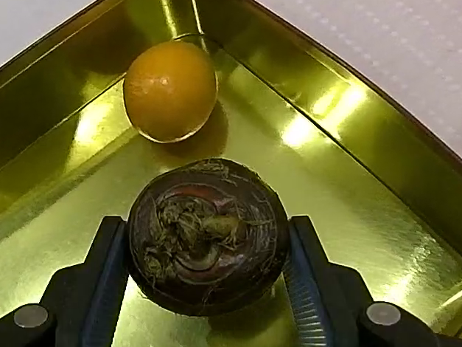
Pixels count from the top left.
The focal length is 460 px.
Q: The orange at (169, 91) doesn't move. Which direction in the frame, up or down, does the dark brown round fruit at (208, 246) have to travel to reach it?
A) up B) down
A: A)
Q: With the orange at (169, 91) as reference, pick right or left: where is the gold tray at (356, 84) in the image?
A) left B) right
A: B)
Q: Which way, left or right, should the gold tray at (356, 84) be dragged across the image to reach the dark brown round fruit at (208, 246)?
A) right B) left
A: B)
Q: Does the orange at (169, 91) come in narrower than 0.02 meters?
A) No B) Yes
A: A)
